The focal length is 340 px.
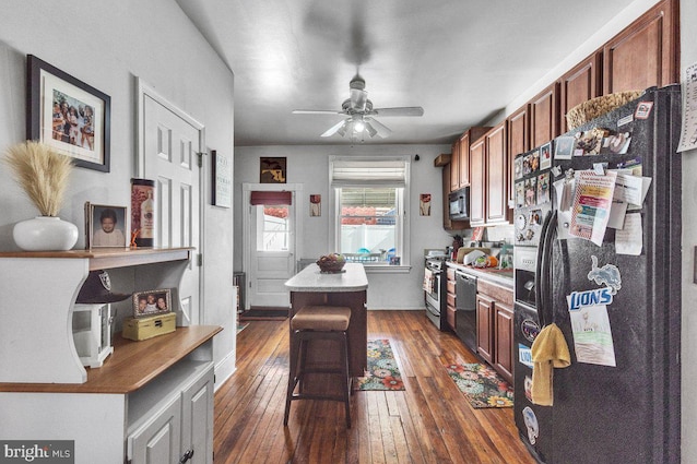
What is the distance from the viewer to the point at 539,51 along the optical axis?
270 centimetres

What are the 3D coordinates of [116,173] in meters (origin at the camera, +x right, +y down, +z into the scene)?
(-1.12, -0.28, 1.65)

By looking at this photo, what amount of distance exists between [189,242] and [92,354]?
130 centimetres

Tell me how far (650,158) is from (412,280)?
4.46 m

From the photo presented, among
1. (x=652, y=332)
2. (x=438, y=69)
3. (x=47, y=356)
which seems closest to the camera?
(x=47, y=356)

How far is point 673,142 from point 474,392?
220cm

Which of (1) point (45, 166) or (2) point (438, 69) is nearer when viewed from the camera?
(1) point (45, 166)

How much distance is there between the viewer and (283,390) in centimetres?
280

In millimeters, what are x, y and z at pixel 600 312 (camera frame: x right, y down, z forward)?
(1068, 343, 1453)

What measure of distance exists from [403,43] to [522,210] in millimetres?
1513

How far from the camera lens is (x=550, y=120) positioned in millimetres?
2711

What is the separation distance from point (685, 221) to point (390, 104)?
2994 mm

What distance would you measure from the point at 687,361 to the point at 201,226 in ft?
8.99

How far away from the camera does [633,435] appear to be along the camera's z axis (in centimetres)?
133

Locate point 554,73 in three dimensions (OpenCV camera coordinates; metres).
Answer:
(1.79, -1.38, 2.98)

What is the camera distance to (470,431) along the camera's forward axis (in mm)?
2219

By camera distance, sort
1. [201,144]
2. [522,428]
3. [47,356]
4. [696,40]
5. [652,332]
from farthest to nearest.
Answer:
[201,144]
[522,428]
[696,40]
[652,332]
[47,356]

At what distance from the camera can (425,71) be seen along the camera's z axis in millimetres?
3039

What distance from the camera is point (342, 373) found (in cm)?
234

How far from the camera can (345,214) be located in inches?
225

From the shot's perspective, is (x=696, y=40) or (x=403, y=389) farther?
(x=403, y=389)

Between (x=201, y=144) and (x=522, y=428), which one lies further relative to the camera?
(x=201, y=144)

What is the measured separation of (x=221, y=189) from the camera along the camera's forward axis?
2.86m
